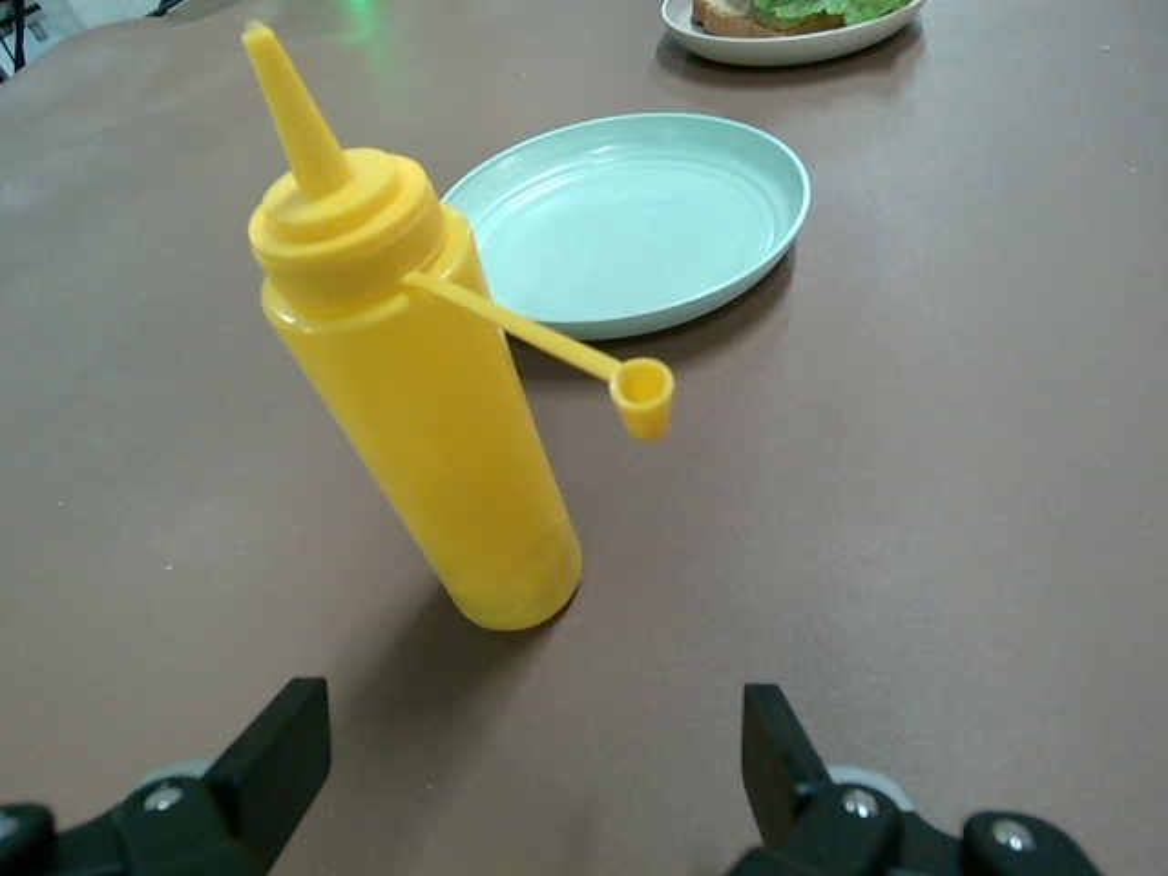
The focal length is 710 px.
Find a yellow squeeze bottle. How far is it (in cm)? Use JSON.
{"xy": [367, 260], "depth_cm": 13.1}
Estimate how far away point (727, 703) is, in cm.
21.0
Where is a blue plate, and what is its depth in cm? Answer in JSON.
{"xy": [623, 227], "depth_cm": 38.4}
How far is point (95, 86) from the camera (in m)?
0.734
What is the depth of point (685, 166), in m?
0.408
